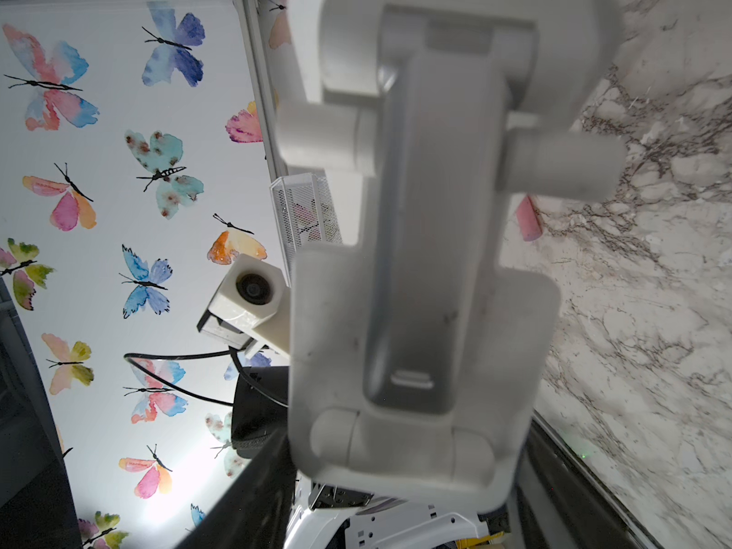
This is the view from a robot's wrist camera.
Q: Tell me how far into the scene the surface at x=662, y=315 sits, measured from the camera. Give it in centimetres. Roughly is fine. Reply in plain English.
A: It's 26 centimetres away.
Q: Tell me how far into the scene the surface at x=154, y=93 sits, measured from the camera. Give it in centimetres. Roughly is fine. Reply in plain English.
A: It's 58 centimetres away.
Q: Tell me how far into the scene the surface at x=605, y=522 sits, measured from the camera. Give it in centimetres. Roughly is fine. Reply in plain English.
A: It's 6 centimetres away.
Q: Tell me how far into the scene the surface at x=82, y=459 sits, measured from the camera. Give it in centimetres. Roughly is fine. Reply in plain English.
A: It's 71 centimetres away.
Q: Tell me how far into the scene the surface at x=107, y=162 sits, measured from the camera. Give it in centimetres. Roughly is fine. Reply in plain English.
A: It's 60 centimetres away.
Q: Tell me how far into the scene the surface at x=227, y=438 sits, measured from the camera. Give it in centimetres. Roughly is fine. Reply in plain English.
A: It's 74 centimetres away.
